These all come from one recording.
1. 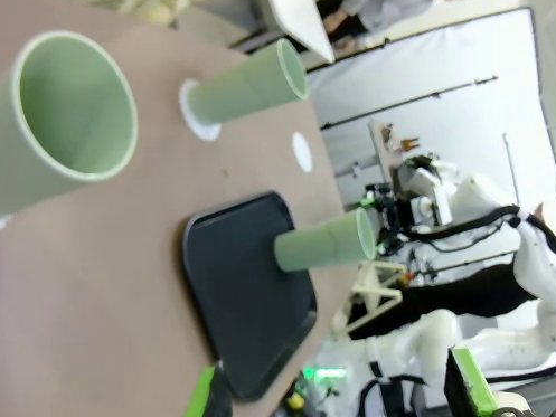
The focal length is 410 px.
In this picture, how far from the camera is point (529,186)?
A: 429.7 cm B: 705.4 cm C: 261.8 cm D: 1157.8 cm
C

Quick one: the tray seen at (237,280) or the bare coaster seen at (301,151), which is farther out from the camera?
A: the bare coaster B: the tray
A

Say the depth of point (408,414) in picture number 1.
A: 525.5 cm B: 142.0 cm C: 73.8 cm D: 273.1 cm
D

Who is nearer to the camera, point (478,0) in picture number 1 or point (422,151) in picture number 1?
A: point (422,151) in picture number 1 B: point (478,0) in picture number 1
A

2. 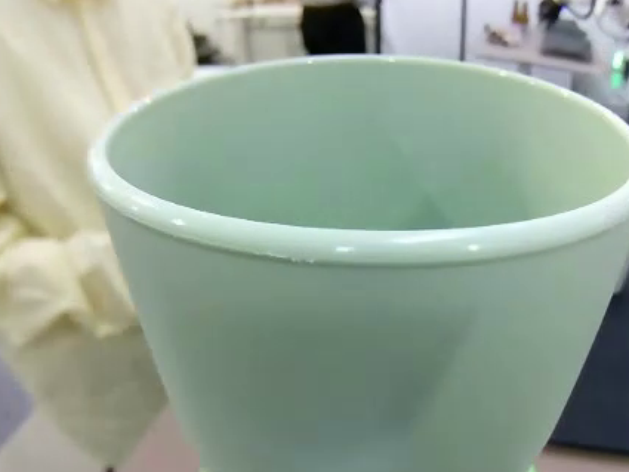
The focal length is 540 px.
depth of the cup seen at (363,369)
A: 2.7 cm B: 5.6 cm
B

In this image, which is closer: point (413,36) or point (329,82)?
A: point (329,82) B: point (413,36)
A

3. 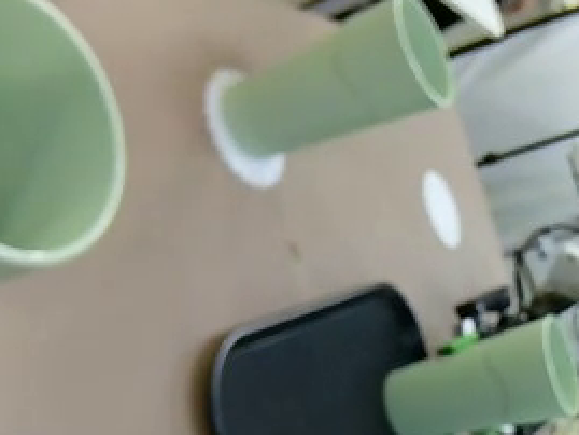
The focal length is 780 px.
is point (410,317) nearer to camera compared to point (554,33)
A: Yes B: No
A

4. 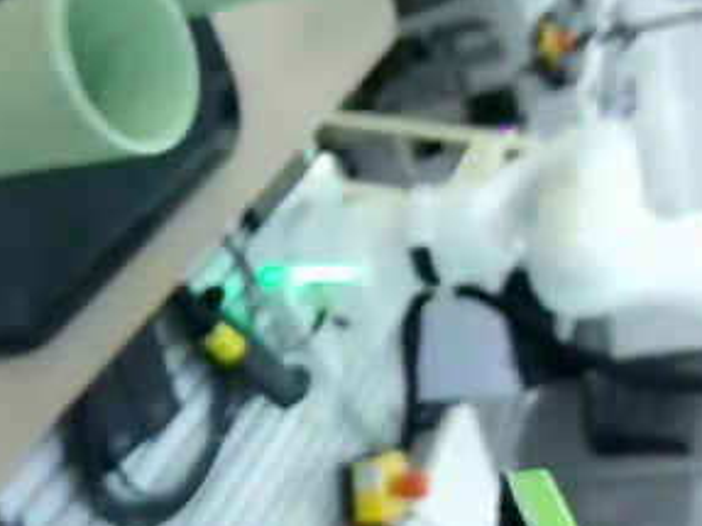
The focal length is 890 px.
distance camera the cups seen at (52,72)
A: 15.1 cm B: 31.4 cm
B

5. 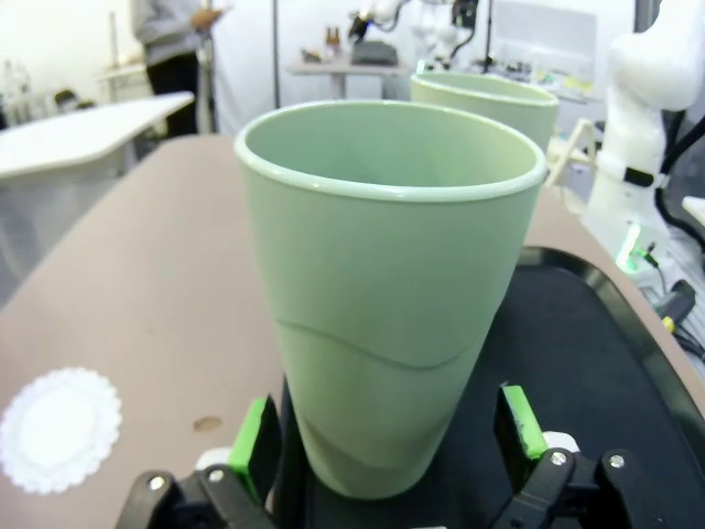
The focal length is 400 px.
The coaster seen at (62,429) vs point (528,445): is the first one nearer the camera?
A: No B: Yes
A

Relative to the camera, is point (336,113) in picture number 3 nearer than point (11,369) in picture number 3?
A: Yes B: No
B

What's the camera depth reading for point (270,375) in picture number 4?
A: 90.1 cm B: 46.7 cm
A

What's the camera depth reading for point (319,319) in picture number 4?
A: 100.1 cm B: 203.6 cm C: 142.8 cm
A

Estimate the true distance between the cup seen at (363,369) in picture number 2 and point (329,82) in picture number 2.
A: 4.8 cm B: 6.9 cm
B

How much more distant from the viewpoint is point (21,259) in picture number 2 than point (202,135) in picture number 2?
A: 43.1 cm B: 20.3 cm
A

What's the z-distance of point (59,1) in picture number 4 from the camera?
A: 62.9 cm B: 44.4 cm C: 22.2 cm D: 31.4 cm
D

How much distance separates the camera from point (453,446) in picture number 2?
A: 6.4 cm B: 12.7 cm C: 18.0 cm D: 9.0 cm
A

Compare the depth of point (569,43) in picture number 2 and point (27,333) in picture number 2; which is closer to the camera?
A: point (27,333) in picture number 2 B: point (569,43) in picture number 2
A

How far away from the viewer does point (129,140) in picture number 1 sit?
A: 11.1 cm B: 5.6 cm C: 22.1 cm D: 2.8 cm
C

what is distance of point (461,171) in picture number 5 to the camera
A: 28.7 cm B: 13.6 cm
B

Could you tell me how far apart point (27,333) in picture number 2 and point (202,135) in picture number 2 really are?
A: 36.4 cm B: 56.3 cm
B

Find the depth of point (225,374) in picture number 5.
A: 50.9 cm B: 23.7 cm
B

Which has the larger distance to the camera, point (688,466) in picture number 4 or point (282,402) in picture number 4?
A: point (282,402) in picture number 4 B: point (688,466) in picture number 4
B

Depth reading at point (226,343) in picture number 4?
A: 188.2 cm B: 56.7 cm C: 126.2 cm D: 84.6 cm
D

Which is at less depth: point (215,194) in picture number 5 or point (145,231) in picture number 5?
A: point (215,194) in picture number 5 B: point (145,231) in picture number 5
B

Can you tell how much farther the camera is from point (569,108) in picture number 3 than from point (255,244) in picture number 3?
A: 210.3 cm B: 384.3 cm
A

